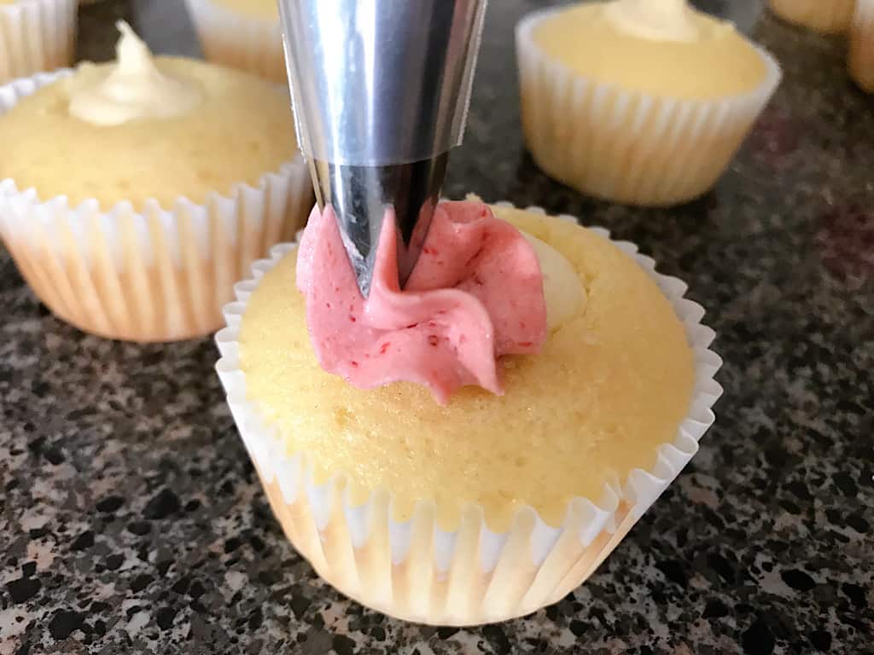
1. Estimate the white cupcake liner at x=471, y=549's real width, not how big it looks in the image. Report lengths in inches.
about 2.4 inches
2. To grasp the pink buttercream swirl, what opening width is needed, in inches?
about 1.3 inches
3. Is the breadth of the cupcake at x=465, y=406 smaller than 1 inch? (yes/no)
no
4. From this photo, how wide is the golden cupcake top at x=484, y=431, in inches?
about 2.4 inches
